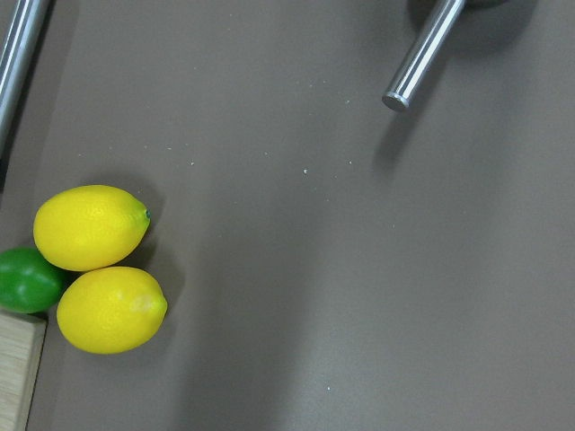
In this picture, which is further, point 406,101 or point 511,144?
point 511,144

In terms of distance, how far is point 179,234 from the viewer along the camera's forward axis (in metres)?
0.356

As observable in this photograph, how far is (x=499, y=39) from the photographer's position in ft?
1.054

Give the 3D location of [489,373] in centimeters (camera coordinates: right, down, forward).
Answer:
(15.3, 12.2, 31.5)

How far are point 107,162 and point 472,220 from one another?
310 millimetres

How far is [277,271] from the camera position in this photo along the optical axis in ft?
1.124

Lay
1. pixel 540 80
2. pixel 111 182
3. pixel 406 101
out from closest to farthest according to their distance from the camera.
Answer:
pixel 406 101 < pixel 540 80 < pixel 111 182

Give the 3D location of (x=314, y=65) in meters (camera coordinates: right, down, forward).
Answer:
(0.021, -0.123, 0.343)

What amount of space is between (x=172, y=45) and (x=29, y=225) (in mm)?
209

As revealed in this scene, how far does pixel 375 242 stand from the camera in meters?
0.331

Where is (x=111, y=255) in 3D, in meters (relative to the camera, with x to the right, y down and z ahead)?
(-0.136, 0.032, 0.320)

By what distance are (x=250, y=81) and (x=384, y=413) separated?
11.46 inches

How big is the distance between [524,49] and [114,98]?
1.118 ft

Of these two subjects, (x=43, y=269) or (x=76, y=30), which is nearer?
(x=43, y=269)

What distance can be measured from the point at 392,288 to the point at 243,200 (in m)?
0.141

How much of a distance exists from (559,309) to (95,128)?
0.408 metres

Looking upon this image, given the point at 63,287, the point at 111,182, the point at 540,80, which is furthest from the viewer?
the point at 111,182

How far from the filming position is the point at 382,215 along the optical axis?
33.1 centimetres

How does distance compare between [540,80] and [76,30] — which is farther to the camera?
[76,30]

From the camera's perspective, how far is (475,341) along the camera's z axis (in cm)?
31.8

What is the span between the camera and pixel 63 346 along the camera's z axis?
370mm

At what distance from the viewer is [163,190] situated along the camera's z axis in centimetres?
36.0

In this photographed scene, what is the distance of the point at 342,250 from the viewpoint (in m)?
0.335
